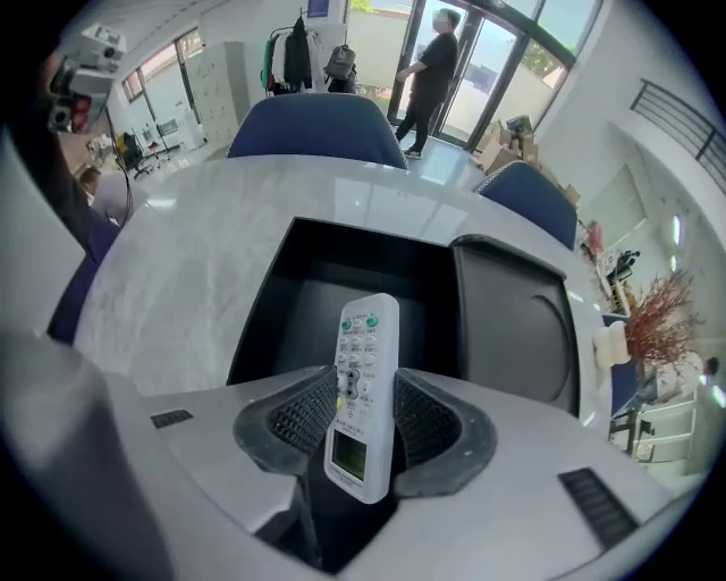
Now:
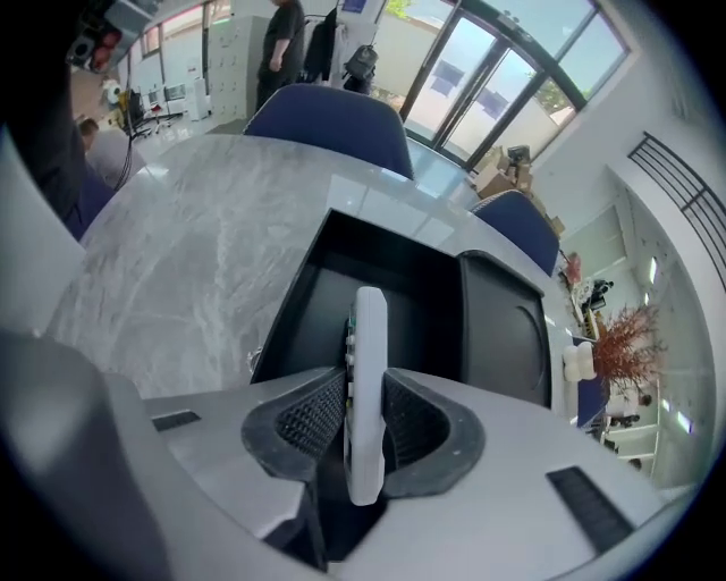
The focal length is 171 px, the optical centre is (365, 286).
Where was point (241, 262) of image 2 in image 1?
[228, 283]
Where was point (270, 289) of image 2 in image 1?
hidden
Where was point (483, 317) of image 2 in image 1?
[486, 315]
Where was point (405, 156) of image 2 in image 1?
[393, 146]
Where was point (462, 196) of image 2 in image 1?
[469, 178]
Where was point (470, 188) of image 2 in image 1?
[476, 169]
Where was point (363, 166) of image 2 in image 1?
[347, 165]
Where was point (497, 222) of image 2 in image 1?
[506, 199]
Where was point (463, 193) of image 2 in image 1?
[470, 175]
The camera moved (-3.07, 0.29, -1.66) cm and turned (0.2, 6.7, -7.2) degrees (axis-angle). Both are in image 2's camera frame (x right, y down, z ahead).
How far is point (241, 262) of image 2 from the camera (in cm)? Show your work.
In image 1: (228, 283)
Lens distortion: too large to triangulate
Depth by eye ≈ 14.5 cm
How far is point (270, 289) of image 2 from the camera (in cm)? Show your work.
In image 1: hidden, so can't triangulate
Depth by eye ≈ 14.4 cm
